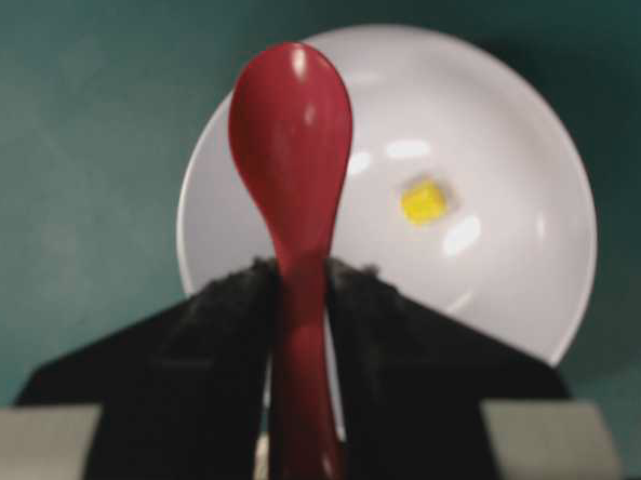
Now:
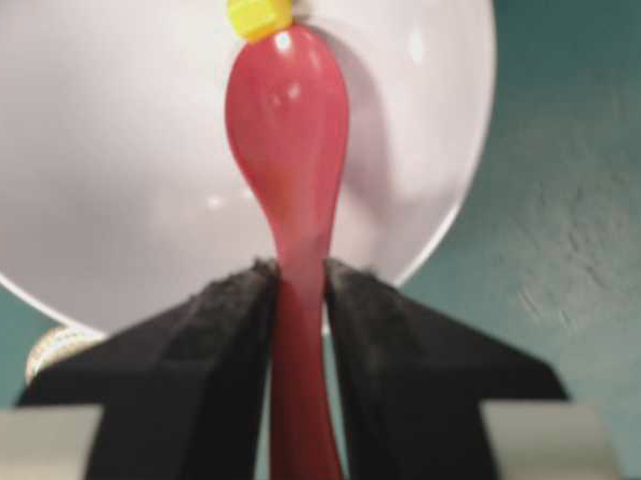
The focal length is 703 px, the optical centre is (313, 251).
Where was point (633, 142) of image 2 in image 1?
out of view
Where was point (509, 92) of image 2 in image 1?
[614, 261]
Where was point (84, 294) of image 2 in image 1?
hidden
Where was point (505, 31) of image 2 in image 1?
[607, 216]
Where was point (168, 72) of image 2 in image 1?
[356, 245]
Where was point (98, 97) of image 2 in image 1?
hidden
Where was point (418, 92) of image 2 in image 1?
[539, 252]
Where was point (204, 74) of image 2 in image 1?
[382, 246]
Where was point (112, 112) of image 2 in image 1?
hidden
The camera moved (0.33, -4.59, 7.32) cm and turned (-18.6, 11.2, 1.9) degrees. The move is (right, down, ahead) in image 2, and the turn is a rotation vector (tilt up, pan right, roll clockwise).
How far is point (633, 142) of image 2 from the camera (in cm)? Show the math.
Same point in image 1: out of view, so can't triangulate
Depth by eye ≈ 23.2 cm
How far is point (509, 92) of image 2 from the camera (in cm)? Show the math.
Same point in image 1: (614, 261)
Lens distortion: small
Without the rotation = (614, 261) rotated by (18.6, -11.2, -1.9) degrees = (468, 24)
Parallax in y = 24 − 92 = -68 px
Pixels from centre = 24 − 251 = -227 px
Depth = (focal length × move down − pixels from centre × move ahead) ÷ parallax = (703 × (-4.59) − (-227) × 7.32) ÷ (-68) = (-3226.77 − (-1661.64)) ÷ (-68) = -1565.13 ÷ (-68) = 23.0 cm
